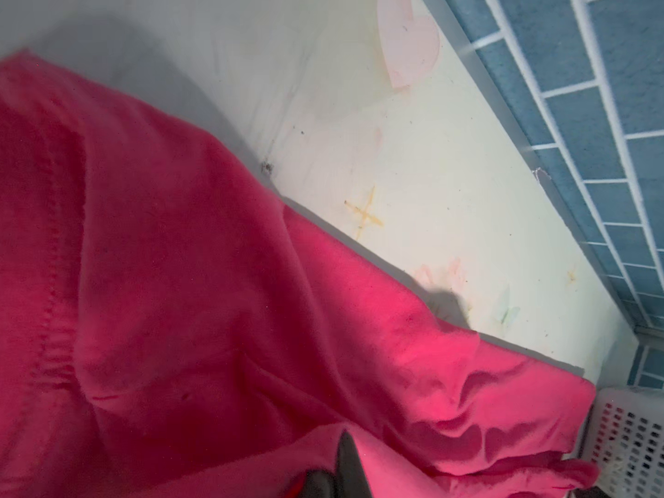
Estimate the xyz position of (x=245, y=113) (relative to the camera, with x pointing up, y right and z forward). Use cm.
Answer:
(5.3, -3.7, 13.6)

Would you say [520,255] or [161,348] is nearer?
[161,348]

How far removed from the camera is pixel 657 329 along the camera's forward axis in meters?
0.61

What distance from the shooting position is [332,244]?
0.16 meters

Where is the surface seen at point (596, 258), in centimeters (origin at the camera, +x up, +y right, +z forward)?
(-1.4, 38.9, 45.5)

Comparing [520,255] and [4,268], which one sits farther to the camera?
[520,255]

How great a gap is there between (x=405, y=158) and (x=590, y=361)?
1.643 feet

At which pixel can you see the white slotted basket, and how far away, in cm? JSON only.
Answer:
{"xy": [635, 445], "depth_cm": 42.5}

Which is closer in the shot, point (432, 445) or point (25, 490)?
point (25, 490)

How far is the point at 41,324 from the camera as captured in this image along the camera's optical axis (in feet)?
0.32

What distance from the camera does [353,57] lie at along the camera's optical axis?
164mm

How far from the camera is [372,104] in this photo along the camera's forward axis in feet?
0.57

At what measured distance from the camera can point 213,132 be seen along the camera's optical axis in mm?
129

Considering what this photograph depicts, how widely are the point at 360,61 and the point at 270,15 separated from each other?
1.99 inches

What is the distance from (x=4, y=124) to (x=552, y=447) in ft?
1.76

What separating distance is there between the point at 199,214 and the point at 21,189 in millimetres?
49

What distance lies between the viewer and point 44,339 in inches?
3.83

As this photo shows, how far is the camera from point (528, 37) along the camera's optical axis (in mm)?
202
